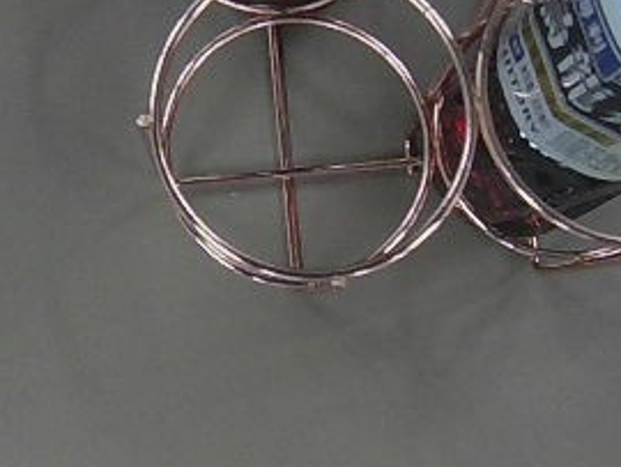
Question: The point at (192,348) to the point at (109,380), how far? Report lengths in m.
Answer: 0.032 m

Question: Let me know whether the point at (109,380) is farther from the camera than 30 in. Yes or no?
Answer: no

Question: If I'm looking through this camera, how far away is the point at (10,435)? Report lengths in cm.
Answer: 38.2 cm

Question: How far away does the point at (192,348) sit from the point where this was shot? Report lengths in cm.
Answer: 38.9 cm

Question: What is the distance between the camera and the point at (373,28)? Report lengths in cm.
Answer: 40.5 cm

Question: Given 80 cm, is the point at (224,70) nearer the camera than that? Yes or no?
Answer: yes

